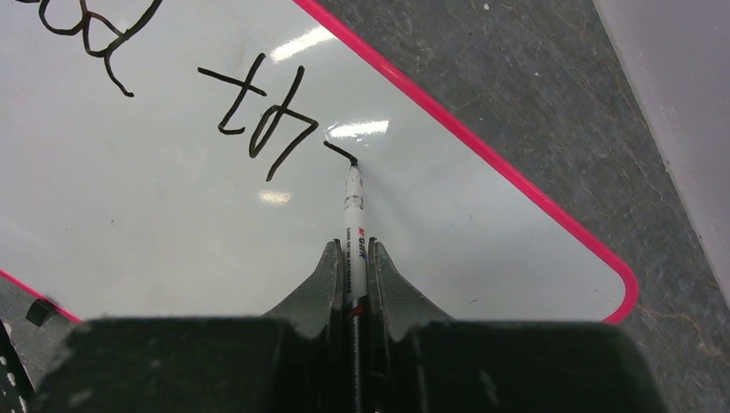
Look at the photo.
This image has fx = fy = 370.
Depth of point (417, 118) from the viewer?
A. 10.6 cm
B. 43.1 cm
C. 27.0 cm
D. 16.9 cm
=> D
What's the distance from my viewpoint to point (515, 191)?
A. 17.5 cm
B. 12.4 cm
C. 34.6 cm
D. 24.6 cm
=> A
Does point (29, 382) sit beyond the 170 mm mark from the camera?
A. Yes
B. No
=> A
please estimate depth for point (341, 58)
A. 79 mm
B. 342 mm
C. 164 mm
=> C
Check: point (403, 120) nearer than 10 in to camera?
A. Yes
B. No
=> A
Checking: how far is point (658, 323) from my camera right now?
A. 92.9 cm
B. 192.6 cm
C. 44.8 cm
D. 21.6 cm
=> C
